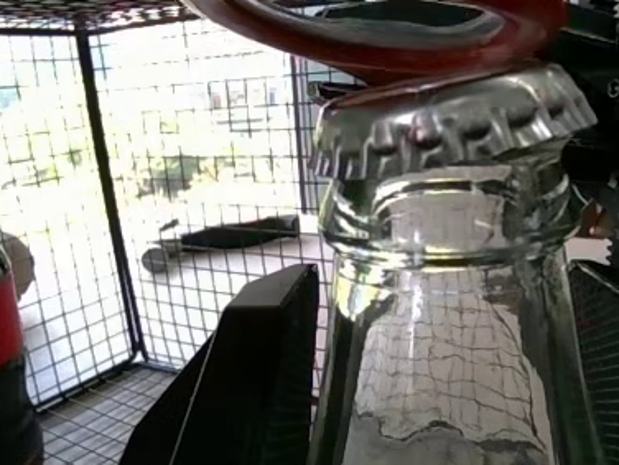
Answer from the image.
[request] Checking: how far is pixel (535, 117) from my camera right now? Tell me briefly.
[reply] Looks like 0.069 m.
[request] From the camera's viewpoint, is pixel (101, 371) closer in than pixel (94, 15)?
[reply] no
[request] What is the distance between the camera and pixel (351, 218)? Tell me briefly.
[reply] Depth: 0.078 m.
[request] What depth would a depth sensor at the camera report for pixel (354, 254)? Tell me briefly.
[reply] Roughly 0.079 m.
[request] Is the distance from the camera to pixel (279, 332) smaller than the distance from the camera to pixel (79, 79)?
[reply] yes
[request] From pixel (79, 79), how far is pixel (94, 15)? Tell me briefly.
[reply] Best guess: 0.094 m.
